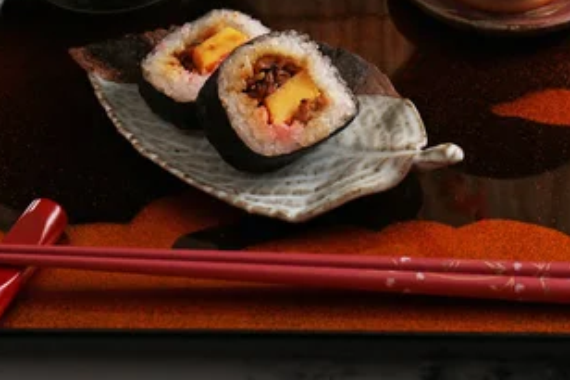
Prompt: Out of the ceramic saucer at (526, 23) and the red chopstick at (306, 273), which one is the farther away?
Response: Looks like the ceramic saucer.

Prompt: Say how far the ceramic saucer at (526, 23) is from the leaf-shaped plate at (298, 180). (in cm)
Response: Approximately 12.9 centimeters.

